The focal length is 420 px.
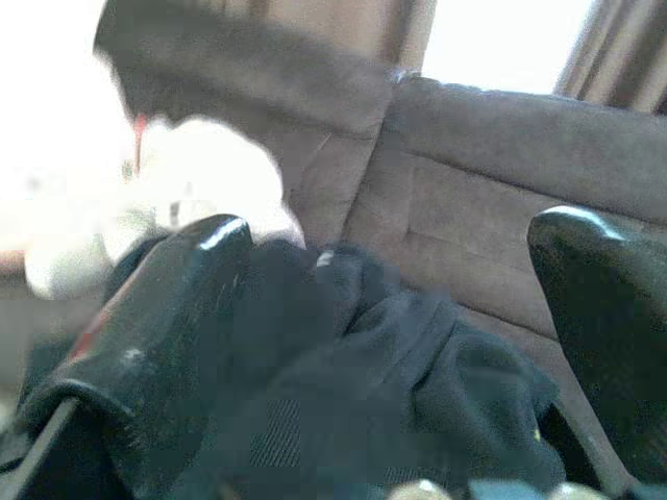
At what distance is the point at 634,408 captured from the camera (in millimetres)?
70

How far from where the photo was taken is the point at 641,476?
2.65 inches

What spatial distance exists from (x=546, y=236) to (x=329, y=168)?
93.8 cm

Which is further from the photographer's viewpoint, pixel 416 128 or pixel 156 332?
pixel 416 128

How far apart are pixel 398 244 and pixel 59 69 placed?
0.787 m

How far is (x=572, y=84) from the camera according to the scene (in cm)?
103.2

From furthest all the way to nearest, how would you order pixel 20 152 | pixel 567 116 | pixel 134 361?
pixel 567 116, pixel 20 152, pixel 134 361

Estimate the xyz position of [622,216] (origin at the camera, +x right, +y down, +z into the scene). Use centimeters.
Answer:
(62.7, -6.3, 91.7)

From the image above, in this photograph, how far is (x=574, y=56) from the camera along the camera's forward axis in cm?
101.2

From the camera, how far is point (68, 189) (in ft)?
2.450

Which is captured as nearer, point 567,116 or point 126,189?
point 126,189

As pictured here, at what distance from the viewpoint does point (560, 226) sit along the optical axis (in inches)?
3.47

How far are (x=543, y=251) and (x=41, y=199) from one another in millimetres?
831

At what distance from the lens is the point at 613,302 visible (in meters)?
0.072

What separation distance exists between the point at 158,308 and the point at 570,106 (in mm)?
1086

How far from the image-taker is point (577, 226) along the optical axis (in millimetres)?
83

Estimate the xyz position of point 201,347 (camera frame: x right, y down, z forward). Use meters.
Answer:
(-0.021, 0.016, 0.067)

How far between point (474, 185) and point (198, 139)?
61.3 centimetres

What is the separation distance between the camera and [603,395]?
7.6 cm

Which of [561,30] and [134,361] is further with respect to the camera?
[561,30]

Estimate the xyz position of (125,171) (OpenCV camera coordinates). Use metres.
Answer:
(-0.424, -0.149, 0.853)

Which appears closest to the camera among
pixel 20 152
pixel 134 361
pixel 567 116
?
pixel 134 361

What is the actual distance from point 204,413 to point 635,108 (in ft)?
4.023
